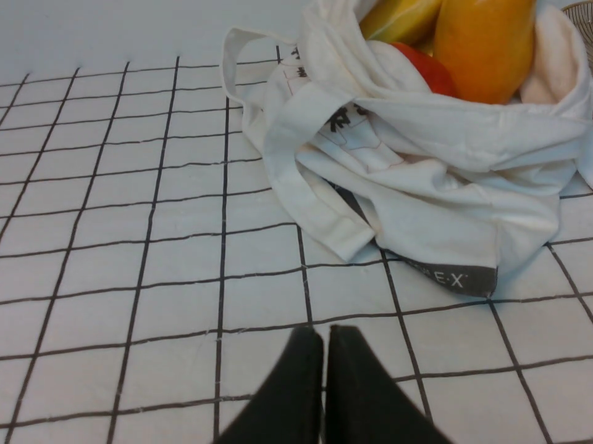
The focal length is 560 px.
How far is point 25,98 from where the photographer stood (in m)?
0.523

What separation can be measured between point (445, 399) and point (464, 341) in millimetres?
38

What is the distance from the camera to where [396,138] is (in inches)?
14.19

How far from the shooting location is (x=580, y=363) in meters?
0.283

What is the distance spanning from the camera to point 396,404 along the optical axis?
0.274 ft

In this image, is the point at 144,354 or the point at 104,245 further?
the point at 104,245

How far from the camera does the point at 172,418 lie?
278 mm

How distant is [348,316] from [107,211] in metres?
0.193

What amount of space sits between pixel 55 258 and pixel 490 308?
10.71 inches

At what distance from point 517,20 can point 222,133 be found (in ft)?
0.779

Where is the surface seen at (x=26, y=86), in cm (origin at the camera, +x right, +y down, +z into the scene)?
(-25.5, -12.8, 54.1)

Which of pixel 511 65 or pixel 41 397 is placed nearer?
pixel 41 397

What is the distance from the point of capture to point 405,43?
15.79 inches

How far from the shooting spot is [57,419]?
0.282 metres

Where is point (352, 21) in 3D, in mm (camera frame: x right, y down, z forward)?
(36, -129, 360)

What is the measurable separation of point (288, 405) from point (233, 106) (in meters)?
0.436

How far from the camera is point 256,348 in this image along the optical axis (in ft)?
1.001

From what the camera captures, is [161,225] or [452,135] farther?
[161,225]

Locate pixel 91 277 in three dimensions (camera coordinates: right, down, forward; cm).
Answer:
(-12.7, 3.5, 35.2)

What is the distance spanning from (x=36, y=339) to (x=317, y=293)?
16.1cm

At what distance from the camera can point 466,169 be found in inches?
13.12
